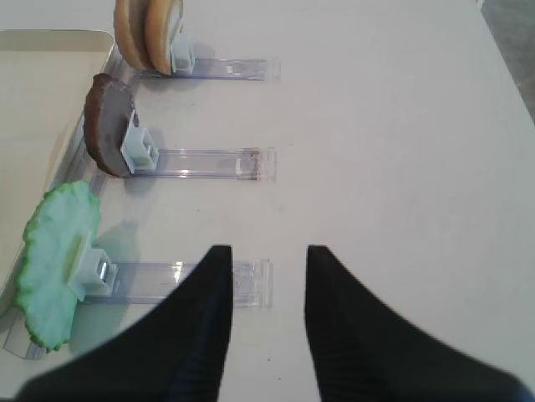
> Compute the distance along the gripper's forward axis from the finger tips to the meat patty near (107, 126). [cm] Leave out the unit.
23.1
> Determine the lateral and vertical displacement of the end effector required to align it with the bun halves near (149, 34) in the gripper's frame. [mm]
left: 121 and up: 59
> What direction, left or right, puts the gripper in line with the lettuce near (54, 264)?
left
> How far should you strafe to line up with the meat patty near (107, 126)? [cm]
left: 13.3
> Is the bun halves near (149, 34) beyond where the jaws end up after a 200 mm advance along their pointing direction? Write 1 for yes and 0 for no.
1
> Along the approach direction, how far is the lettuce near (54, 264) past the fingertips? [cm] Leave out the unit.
12.8
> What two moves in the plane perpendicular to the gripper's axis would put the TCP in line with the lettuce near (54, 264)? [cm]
left: 14.0 and down: 7.7
